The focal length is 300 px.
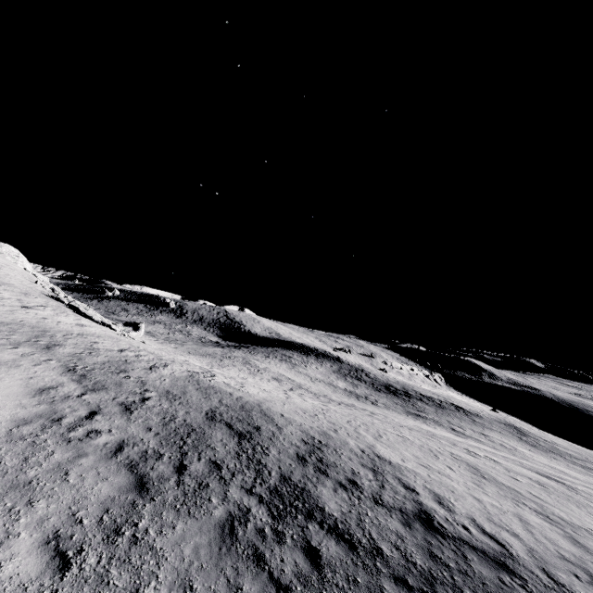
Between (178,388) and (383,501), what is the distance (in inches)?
389

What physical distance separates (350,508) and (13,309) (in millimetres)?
20518

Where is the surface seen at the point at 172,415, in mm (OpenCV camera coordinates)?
(-4680, 4505, 11219)

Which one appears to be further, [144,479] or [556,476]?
[556,476]

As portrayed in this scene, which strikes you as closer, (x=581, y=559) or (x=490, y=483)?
(x=581, y=559)

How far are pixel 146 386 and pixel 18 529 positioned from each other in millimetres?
7901

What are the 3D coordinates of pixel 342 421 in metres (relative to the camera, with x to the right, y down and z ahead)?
(2.65, 7.19, 17.11)

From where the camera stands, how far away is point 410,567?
22.4 ft

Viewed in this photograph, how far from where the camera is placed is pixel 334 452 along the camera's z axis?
11547mm

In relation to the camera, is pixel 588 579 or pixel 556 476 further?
pixel 556 476

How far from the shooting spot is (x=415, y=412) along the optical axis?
48.4 metres

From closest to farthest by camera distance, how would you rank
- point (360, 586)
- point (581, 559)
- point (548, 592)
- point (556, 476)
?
point (360, 586) < point (548, 592) < point (581, 559) < point (556, 476)

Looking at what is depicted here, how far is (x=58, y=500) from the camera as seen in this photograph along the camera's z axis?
6289mm

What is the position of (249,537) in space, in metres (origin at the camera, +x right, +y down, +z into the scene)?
(-1.05, 5.41, 6.64)

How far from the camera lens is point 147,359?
17.4m

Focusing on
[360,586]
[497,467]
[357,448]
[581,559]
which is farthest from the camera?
[497,467]

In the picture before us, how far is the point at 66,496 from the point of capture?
6.45m

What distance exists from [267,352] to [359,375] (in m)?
23.0

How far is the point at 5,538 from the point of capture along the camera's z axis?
17.1 feet

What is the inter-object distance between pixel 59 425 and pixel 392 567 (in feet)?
31.6

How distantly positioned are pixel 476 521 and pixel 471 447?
1477 centimetres

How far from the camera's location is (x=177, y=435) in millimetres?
9930

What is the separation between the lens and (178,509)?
6926 mm
